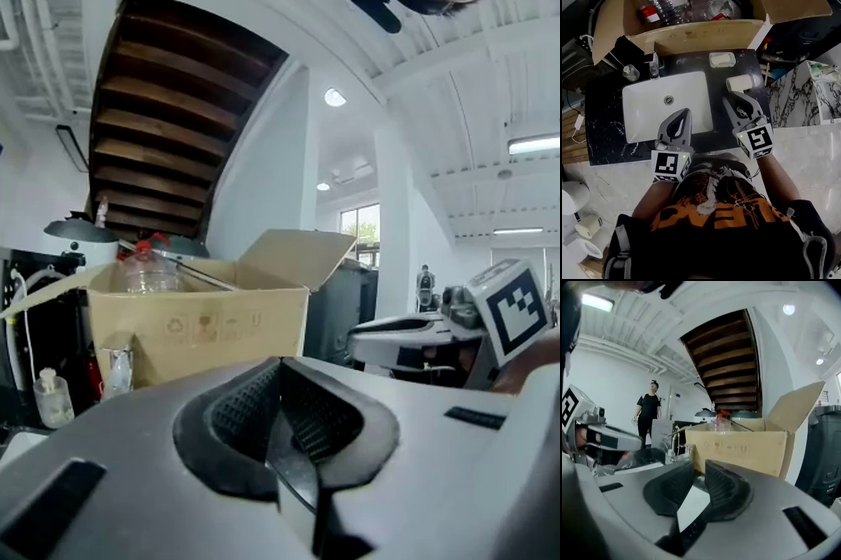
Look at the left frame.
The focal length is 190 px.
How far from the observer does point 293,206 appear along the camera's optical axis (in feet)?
2.888

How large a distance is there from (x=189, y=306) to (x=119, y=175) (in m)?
1.942

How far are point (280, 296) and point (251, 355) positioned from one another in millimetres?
171

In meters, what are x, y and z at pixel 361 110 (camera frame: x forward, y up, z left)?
(1.209, 1.511, -0.746)

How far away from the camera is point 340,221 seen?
3.821 meters

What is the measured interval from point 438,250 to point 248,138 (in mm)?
5960

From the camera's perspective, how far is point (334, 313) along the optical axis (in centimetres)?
108.5

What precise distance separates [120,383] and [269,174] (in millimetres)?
1244

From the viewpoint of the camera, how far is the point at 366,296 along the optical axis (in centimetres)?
154.1

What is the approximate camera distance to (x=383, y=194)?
1.395 meters

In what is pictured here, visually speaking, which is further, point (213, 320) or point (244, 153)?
point (244, 153)

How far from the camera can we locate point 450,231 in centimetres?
394.1

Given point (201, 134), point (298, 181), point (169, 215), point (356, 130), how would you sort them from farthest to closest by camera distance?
1. point (169, 215)
2. point (356, 130)
3. point (201, 134)
4. point (298, 181)

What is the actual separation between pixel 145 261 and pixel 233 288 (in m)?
0.322

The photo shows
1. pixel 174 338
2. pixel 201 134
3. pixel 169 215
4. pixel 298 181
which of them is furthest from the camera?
pixel 169 215

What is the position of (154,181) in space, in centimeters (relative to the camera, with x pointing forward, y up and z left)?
(150.1, 96.0, 125.3)

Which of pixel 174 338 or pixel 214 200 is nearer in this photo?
pixel 174 338

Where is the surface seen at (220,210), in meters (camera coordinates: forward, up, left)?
(1.927, 0.770, 0.667)

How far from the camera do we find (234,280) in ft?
3.107

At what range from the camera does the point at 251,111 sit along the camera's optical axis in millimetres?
1189

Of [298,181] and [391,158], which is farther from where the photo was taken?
[391,158]

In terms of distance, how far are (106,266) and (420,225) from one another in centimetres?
582.0

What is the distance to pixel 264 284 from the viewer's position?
29.09 inches
